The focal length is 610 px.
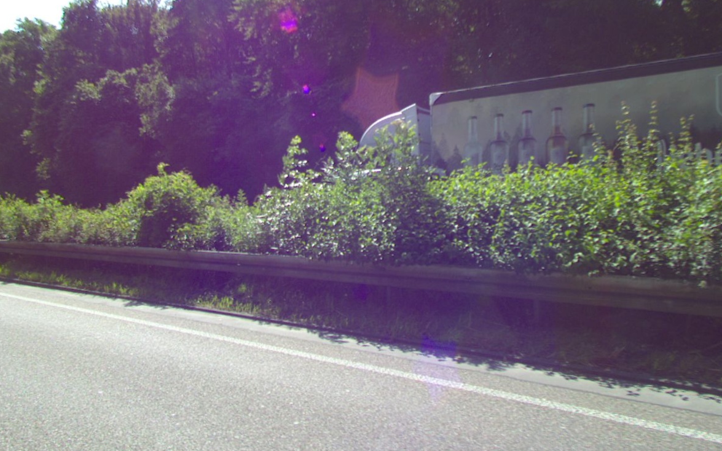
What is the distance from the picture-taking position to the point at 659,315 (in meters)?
6.61

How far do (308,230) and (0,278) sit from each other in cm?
873

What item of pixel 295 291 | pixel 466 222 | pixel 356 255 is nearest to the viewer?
pixel 466 222

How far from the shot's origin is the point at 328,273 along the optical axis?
8.25 m

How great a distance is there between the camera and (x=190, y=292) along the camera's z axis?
32.3ft

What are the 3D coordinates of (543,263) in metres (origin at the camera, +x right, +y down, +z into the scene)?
(1.86, 0.37, 6.39)

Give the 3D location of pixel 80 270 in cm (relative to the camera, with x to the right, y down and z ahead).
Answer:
(-603, 93, 1296)

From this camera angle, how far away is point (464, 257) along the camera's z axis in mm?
6983

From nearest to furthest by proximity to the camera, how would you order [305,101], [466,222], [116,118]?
[466,222] → [305,101] → [116,118]

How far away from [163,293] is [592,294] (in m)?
6.85

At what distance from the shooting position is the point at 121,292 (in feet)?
34.8

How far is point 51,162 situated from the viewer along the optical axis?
4510cm

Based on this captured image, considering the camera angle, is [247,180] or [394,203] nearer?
[394,203]

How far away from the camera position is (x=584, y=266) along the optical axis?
6044 mm

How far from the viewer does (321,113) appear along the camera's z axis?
1194 inches

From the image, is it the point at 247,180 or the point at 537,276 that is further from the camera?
the point at 247,180

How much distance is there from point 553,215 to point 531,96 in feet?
26.7

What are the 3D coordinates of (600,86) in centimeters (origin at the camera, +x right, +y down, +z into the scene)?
(507, -287, 1315)

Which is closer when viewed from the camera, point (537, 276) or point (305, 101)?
point (537, 276)

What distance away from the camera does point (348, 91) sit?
26.8m

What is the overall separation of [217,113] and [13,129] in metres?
29.0

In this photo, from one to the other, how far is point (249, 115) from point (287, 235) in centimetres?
2528

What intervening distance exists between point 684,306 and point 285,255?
496 centimetres
